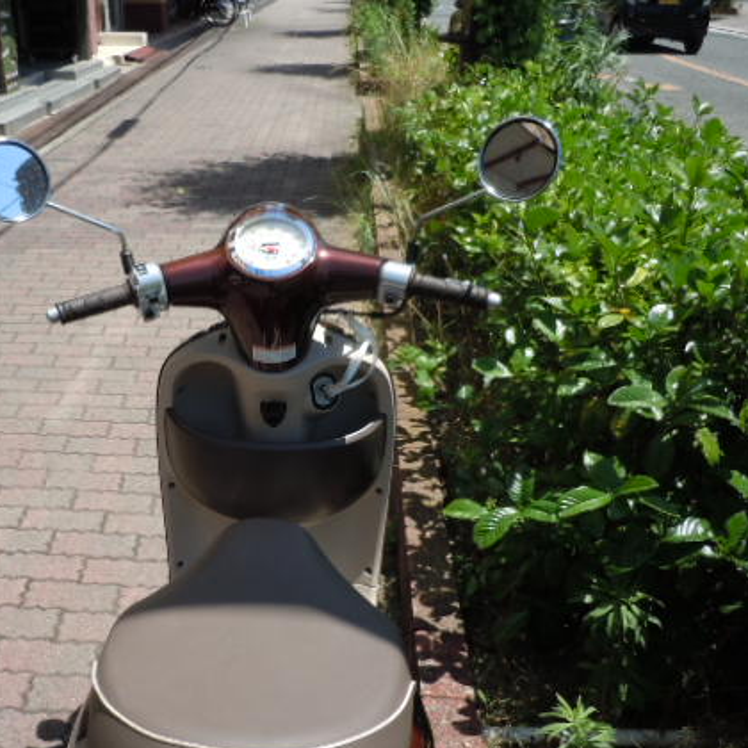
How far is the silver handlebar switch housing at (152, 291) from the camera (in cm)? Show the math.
Edges: (143, 262), (157, 318)
Actual size ≈ 8.5 cm
Size in pixels = √((157 - 143)² + (318 - 262)²) = 58 px
Focal length ≈ 920 px
Distance from the camera = focal length · actual size / size in pixels = 920 · 8.5 / 58 = 134.8 cm
